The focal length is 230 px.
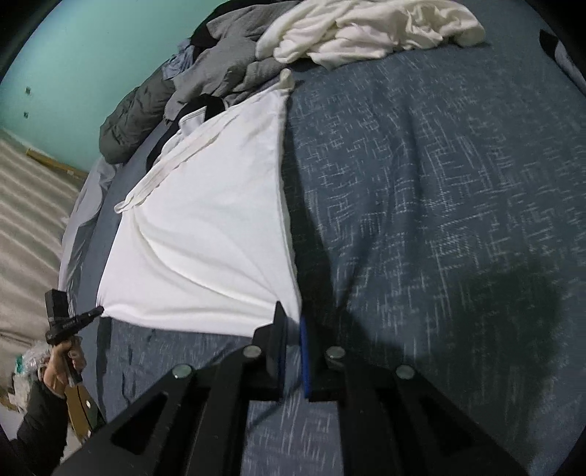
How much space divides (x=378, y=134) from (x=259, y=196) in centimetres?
10.9

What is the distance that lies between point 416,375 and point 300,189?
0.514ft

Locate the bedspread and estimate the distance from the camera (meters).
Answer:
(439, 164), 0.120 meters

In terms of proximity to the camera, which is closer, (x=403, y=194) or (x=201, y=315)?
(x=403, y=194)

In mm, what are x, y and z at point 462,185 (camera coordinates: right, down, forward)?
(107, -42, 108)

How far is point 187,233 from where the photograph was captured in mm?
199

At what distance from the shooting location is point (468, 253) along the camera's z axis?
98 mm

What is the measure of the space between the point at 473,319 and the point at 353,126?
17.4 centimetres

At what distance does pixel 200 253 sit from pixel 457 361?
0.197 metres

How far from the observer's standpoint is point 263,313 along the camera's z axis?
13.5cm

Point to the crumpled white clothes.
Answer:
[366, 29]

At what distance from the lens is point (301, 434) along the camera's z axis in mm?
109

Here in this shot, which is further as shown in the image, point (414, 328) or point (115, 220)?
point (115, 220)

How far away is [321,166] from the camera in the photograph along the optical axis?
0.583 ft

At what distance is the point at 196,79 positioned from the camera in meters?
0.329

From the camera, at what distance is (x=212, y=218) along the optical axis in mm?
188

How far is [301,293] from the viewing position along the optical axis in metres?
0.149

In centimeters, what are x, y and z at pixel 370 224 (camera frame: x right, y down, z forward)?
(5.0, -1.8, 13.9)

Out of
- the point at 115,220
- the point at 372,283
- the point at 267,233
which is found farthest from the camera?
the point at 115,220
